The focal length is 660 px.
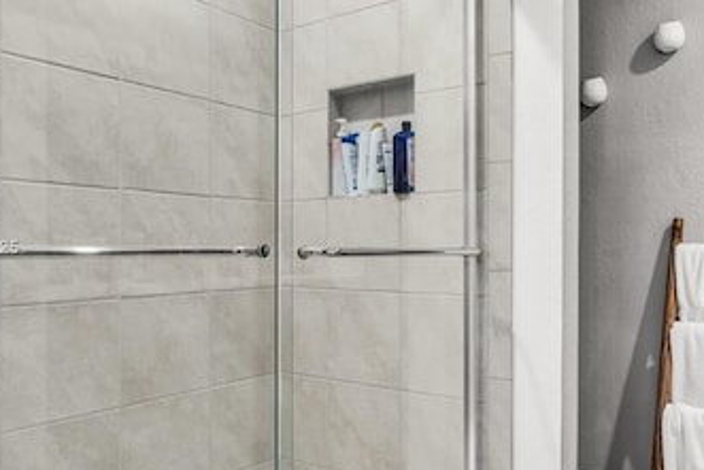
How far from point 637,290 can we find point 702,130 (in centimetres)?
62

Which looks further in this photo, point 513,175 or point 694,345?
point 694,345

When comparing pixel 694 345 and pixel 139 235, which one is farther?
pixel 694 345

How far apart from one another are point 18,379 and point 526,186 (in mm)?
1199

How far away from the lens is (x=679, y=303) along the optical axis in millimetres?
2195

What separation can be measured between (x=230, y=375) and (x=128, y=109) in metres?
0.63

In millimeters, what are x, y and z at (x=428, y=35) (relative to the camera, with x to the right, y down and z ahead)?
(190, -480, 1593)

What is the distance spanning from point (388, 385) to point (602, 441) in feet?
4.44

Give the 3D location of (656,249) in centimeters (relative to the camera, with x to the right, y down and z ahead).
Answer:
(113, 6, 233)

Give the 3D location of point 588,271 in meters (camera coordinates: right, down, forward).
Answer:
(0.93, 0.14, 2.49)

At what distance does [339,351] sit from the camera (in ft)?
4.59

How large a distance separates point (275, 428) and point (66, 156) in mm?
683

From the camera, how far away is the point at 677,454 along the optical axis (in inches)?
81.1

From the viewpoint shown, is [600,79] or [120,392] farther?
[600,79]

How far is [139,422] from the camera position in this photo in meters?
1.52

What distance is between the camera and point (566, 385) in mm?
1618

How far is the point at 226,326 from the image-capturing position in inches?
63.2

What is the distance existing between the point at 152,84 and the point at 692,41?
1847 millimetres

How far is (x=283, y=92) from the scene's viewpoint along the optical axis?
1.33m

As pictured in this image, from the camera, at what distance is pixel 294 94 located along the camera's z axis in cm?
133

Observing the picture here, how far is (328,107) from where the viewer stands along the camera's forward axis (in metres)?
1.40
